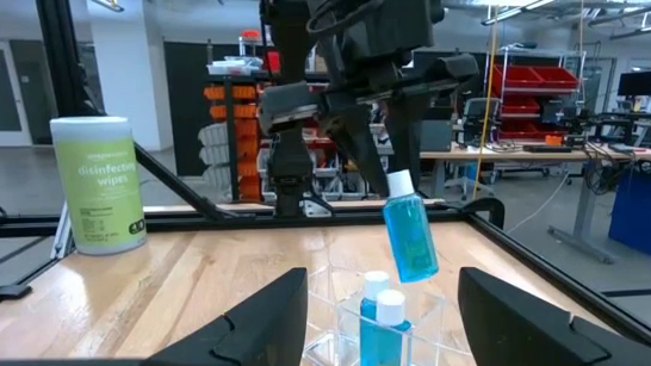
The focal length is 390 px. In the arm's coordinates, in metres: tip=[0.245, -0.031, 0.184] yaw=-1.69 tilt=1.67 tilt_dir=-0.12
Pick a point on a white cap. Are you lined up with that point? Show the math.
White cap: at (390, 298)
Going straight down, the gripper lands: below the picture
Error right in the picture: about 0.026 m
Error up in the picture: about 0.182 m
Picture right, in the arm's axes = (cos(yaw), sin(yaw)) = (cos(-1.69), sin(-1.69)) = (-0.119, -0.993)
Picture up, in the arm's axes = (-sin(yaw), cos(yaw)) = (0.993, -0.119)
Move = error right * picture right + error up * picture up = 0.026 * (-0.119, -0.993) + 0.182 * (0.993, -0.119) = (0.178, -0.047) m
Target = tip + move = (0.245, -0.031) + (0.178, -0.047) = (0.423, -0.078) m
Distance to move = sqrt(0.178^2 + (-0.047)^2) = 0.184 m
Lined up (within 0.02 m)? 0.184 >= 0.02, so no
